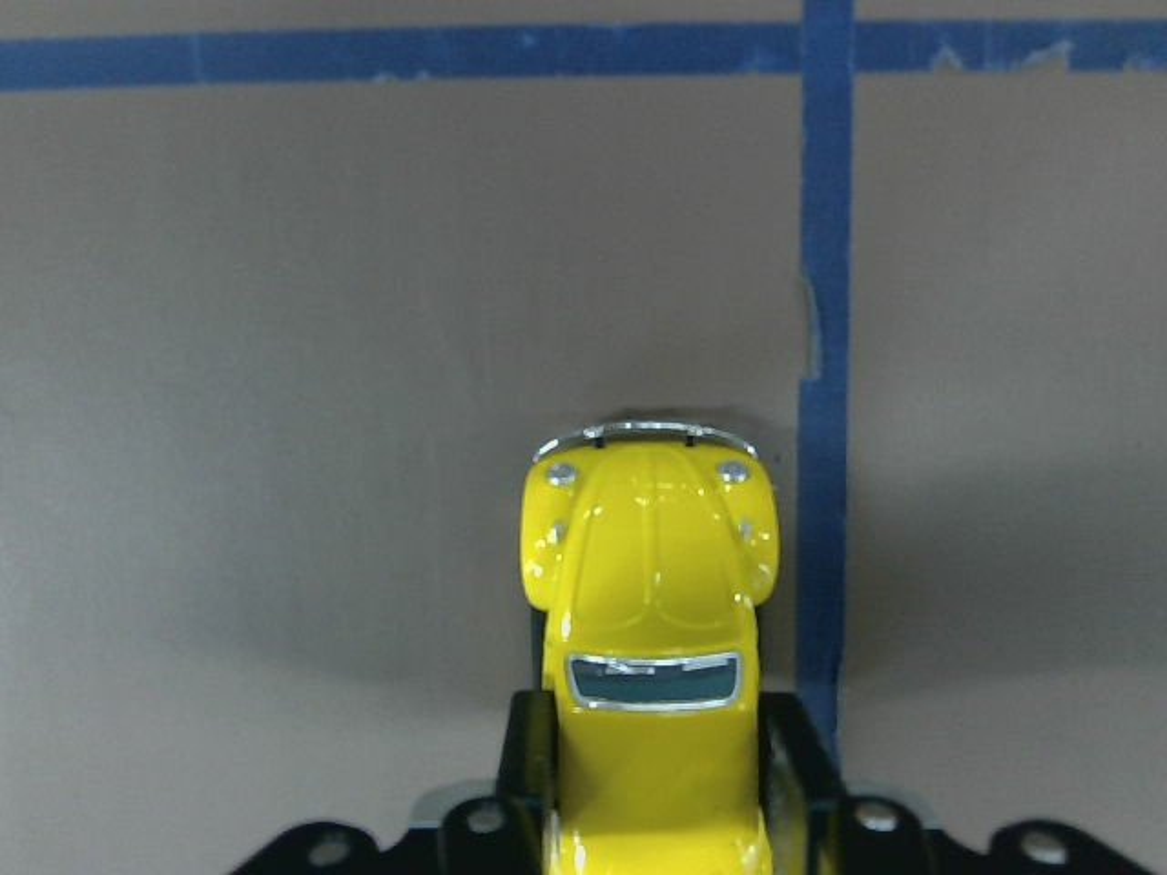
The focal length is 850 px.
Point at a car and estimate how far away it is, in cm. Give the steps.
Location: (650, 518)
Opposite edges: (542, 648), (757, 648)
Apparent size = 757 - 542 = 215 px
True size: about 3.6 cm
Depth = focal length * true size / apparent size = 850 * 3.6 / 215 = 14.2 cm
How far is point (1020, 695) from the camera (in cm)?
17.9
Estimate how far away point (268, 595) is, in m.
0.178
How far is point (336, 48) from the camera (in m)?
0.165
